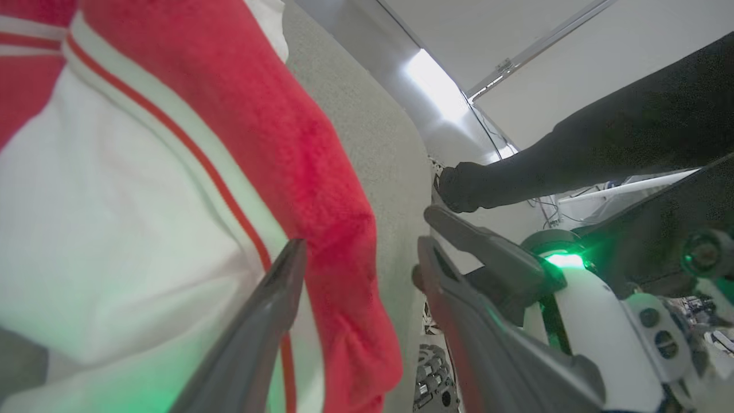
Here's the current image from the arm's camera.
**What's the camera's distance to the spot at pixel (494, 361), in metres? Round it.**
0.06 metres

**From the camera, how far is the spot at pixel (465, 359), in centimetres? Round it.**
7 centimetres

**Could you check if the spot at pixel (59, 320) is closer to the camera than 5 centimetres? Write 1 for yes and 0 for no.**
0

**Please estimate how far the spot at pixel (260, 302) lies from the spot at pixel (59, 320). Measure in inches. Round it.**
3 inches

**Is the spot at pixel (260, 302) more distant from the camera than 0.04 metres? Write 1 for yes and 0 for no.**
1

